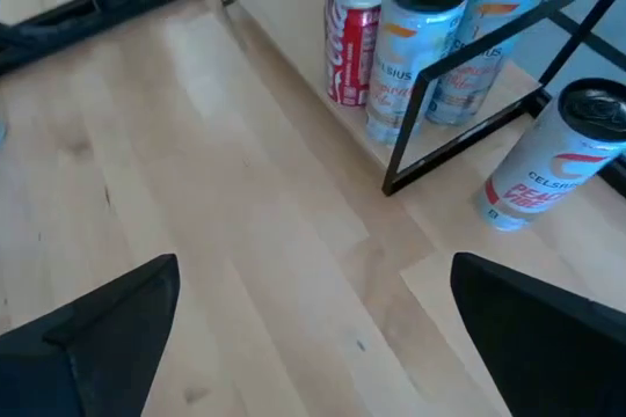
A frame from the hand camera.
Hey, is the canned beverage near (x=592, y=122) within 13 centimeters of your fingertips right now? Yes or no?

no

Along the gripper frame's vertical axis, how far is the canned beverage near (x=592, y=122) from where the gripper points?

Move the gripper 2.1 centimeters up.

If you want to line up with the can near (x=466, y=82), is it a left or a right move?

My answer: right.

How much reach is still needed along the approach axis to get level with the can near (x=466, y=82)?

Estimated 25.5 centimeters.

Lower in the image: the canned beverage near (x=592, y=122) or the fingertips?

In the image, the fingertips appear lower than the canned beverage near (x=592, y=122).

